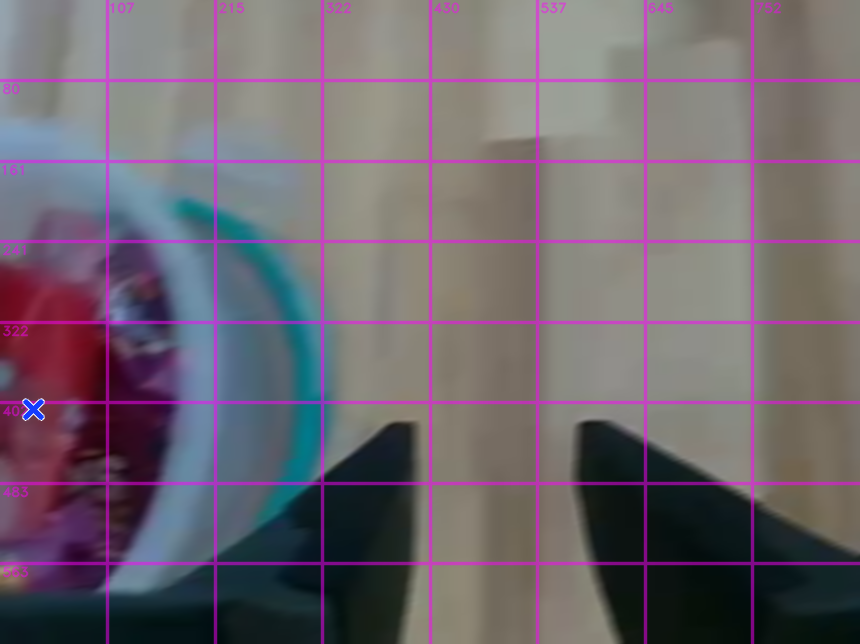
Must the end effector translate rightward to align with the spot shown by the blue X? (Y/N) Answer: N
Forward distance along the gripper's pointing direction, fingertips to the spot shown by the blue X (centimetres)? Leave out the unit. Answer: 8
